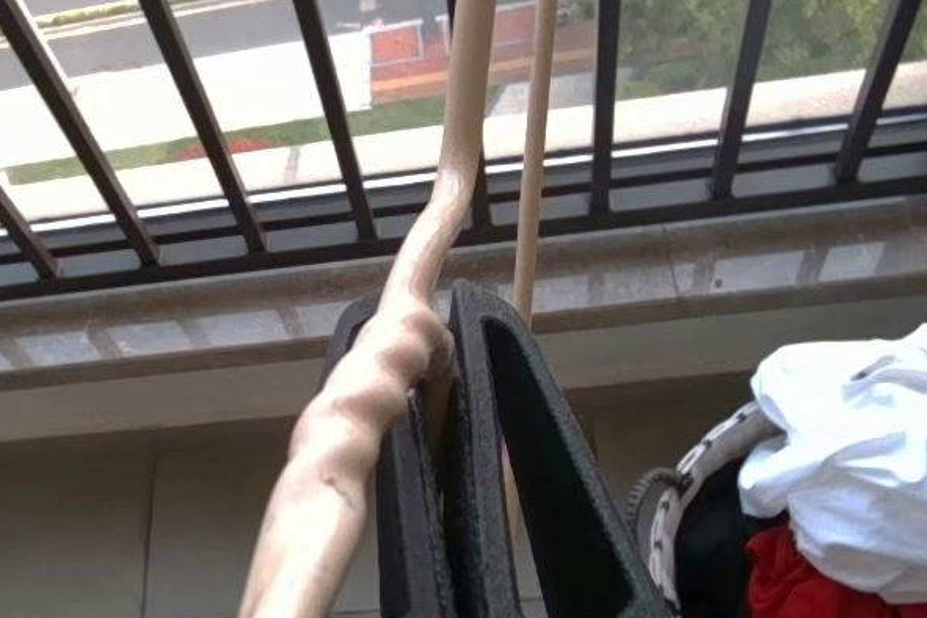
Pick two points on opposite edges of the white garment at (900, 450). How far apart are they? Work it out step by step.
Real span ≈ 24.1 cm
Edges: (884, 340), (924, 601)
Span in the image = √((924 − 884)² + (601 − 340)²) = 264 px
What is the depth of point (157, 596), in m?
1.407
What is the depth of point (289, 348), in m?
1.257
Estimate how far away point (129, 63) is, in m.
1.015
